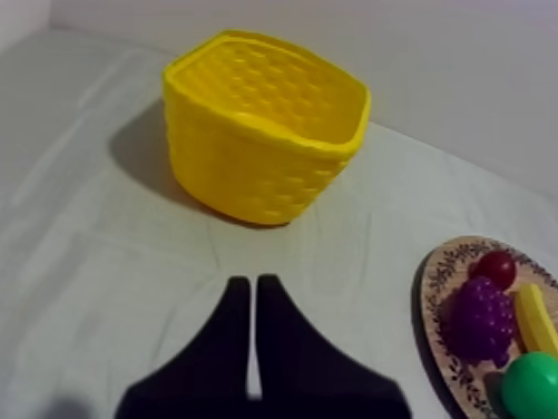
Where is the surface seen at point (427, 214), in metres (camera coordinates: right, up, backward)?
(0.201, -0.006, -0.560)

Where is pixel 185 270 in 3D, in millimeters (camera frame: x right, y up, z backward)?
(-78, -51, -355)

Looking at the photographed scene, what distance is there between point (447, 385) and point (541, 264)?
34.2 centimetres

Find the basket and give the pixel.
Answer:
(263,128)

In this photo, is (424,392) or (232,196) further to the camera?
(232,196)

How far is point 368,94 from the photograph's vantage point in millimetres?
485

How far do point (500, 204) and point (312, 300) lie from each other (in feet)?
1.533

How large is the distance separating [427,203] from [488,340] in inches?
10.42

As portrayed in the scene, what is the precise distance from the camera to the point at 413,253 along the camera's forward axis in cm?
47.9

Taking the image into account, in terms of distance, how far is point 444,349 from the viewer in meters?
0.365

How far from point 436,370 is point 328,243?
0.172m

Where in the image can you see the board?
(434, 279)

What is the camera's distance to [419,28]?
0.619 m

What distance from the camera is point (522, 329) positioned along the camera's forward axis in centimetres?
42.5

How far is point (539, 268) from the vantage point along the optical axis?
53.2 cm

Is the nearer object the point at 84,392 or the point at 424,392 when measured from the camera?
the point at 84,392

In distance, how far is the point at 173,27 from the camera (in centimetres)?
65.6

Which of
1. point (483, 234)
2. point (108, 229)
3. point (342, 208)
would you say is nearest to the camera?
point (108, 229)

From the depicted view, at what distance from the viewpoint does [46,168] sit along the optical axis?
39.8 centimetres
